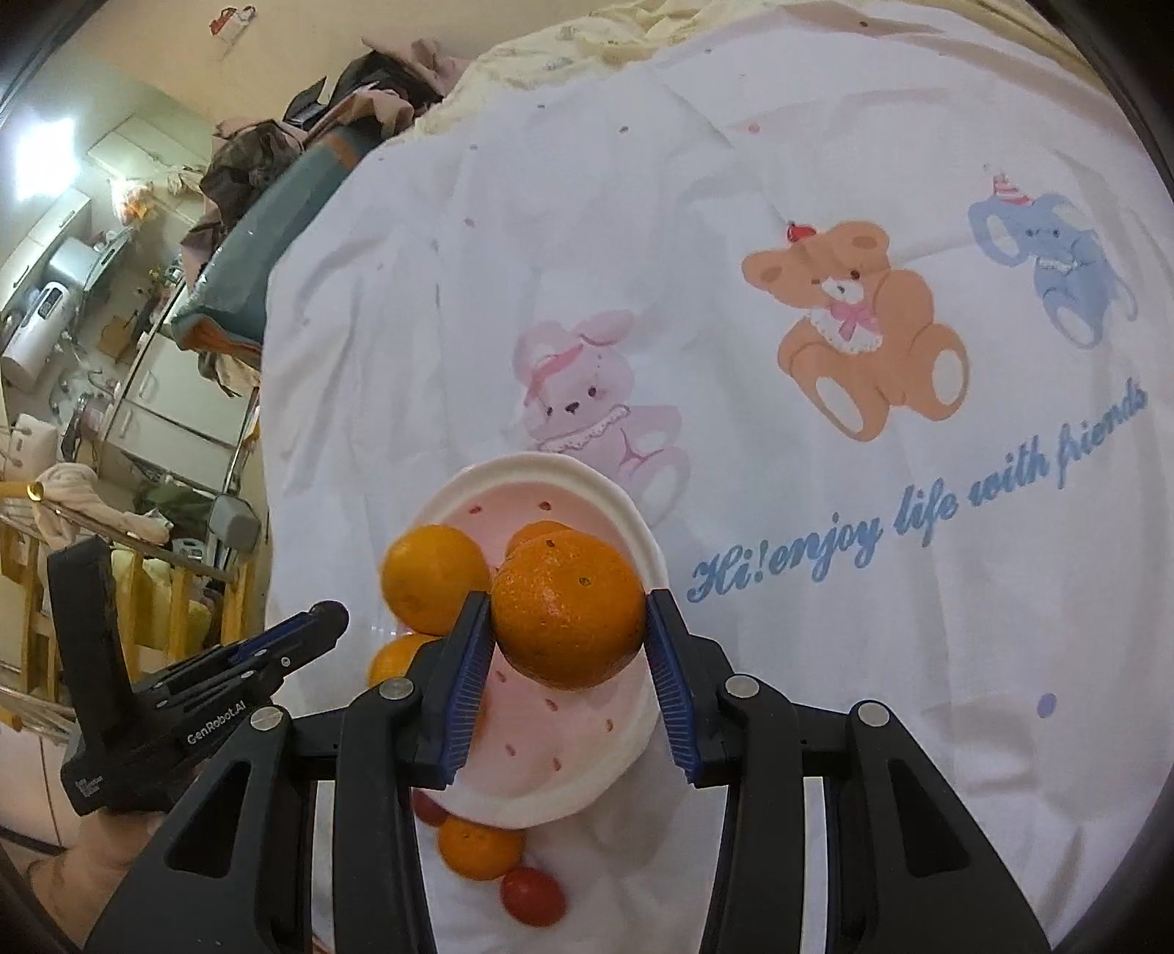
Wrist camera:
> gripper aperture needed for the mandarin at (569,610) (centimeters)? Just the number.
4.3
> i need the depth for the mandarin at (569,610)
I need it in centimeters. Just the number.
10.7
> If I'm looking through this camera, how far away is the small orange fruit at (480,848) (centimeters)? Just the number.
17.1
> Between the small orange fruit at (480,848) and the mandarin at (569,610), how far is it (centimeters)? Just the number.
17.0
